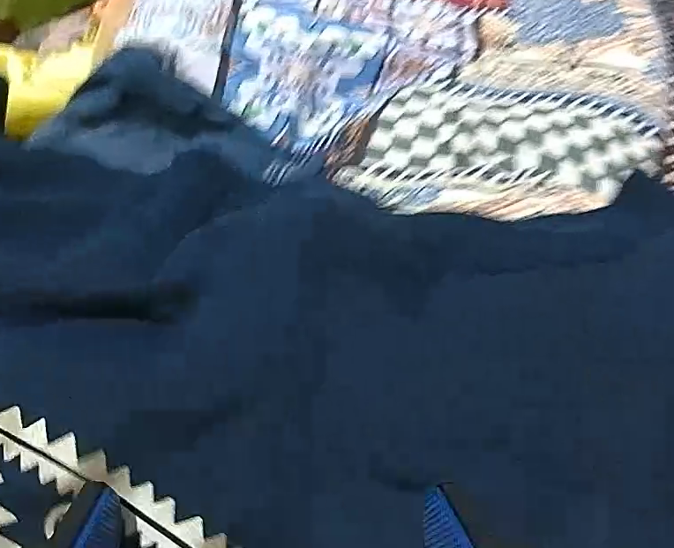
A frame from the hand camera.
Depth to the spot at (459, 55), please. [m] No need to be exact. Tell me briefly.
The spot at (459, 55) has a depth from the camera of 0.44 meters.

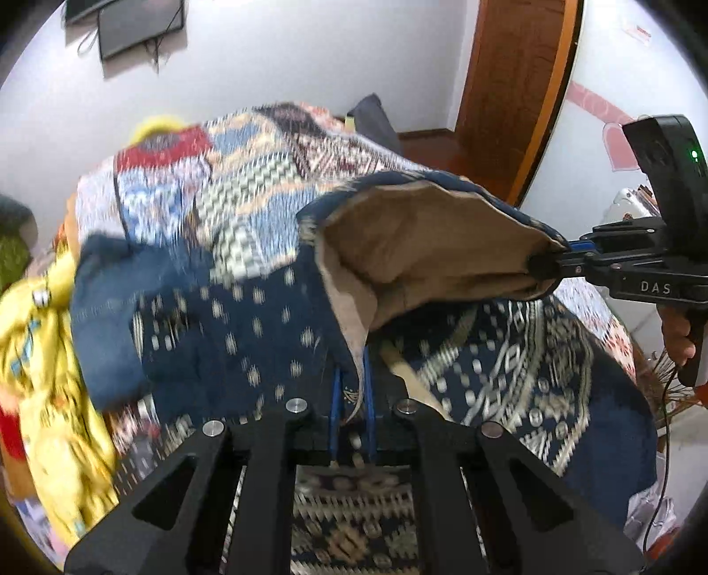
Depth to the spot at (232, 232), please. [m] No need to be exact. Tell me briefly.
The spot at (232, 232) has a depth from the camera of 0.33 meters.

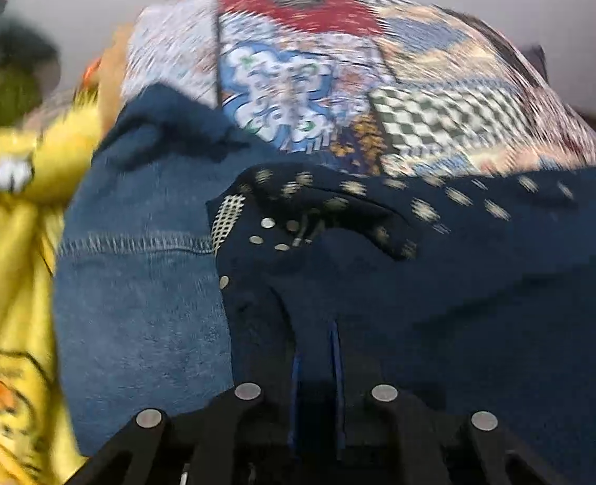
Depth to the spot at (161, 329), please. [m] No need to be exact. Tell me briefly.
The spot at (161, 329) has a depth from the camera of 0.17 meters.

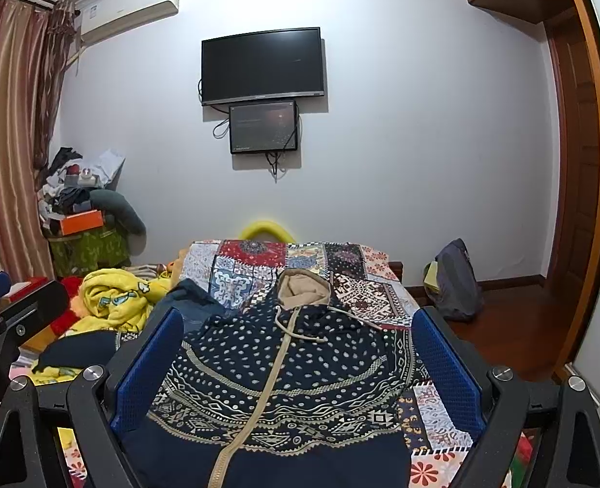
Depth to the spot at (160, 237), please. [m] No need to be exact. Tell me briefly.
The spot at (160, 237) has a depth from the camera of 1.88 meters.

